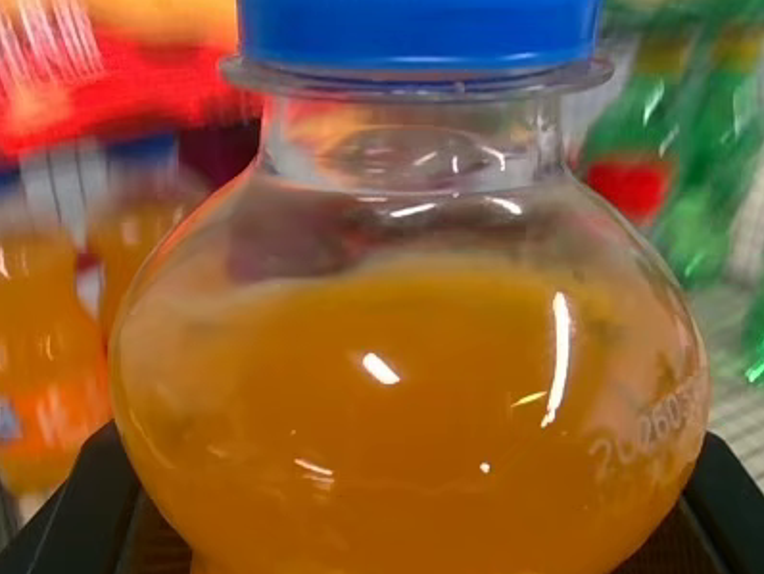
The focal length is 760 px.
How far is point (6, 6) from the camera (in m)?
0.159
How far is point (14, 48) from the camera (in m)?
0.153
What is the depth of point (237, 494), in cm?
6.4
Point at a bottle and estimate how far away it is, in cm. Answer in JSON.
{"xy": [419, 503], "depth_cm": 6.2}
